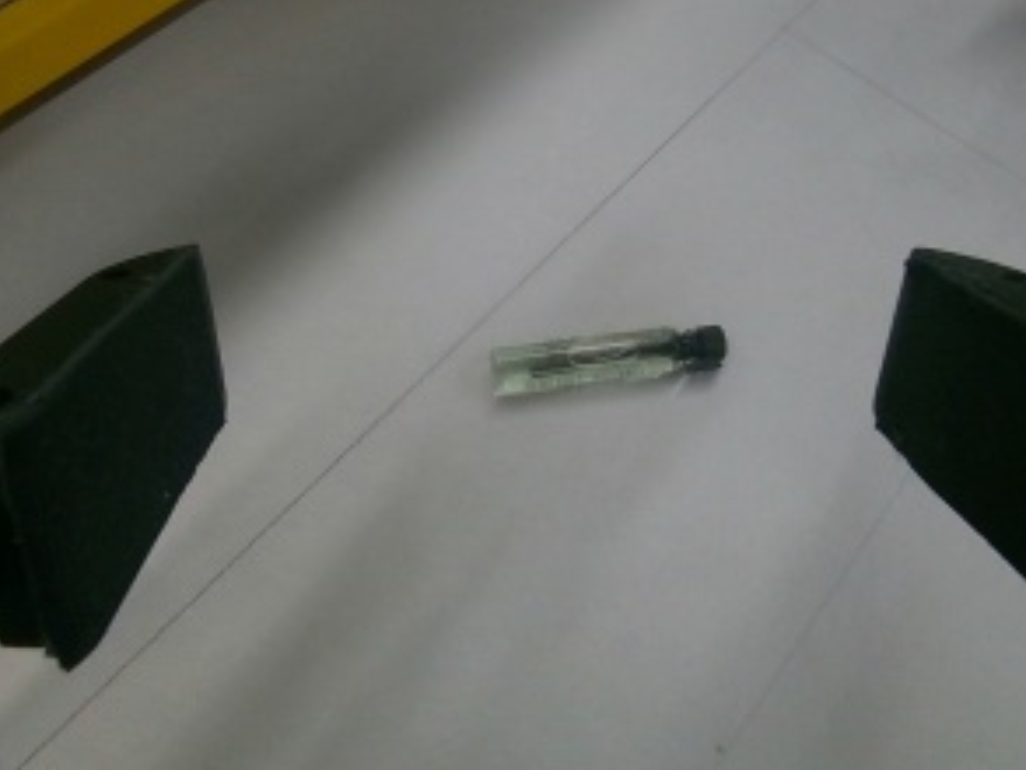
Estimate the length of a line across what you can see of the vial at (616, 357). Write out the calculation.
True span ~ 5.0 cm
Endpoints: (496, 372), (725, 344)
Span in the image = sqrt((725 - 496)**2 + (372 - 344)**2) = 231 px
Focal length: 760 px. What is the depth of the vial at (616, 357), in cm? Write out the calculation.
Distance from the camera = focal length * true span / span in the image = 760 * 5.0 / 231 = 16.5 cm
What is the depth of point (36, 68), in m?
0.18
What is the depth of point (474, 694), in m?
0.14
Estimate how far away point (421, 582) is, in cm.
14.9
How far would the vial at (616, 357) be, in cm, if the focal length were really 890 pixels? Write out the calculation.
Distance from the camera = focal length * true span / span in the image = 890 * 5.0 / 231 = 19.3 cm
